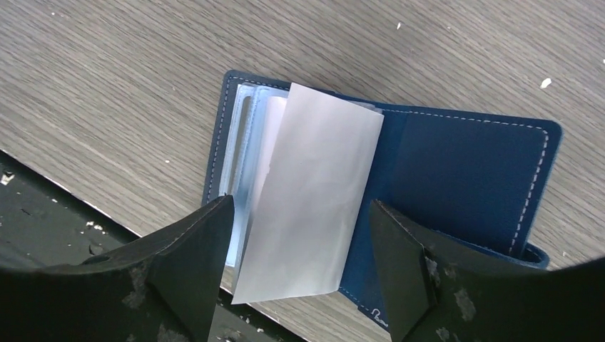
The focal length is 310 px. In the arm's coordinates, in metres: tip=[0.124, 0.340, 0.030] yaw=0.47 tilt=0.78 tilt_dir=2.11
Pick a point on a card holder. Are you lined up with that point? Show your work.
Card holder: pixel (463, 163)
Spot straight below the gripper: (297, 206)
Error right in the image ≈ 0.065 m
Error up in the image ≈ 0.023 m
Image right, in the arm's axes = (cos(yaw), sin(yaw)) = (cos(0.47), sin(0.47)) = (0.892, 0.453)
Image up, in the arm's axes = (-sin(yaw), cos(yaw)) = (-0.453, 0.892)
Move = error right × image right + error up × image up = 0.065 × (0.892, 0.453) + 0.023 × (-0.453, 0.892) = (0.048, 0.050) m
Target = tip + move = (0.124, 0.340) + (0.048, 0.050) = (0.172, 0.390) m
Distance to move = √(0.048² + 0.050²) = 0.069 m
Lined up (within 0.02 m)? 0.069 ≥ 0.02, so no
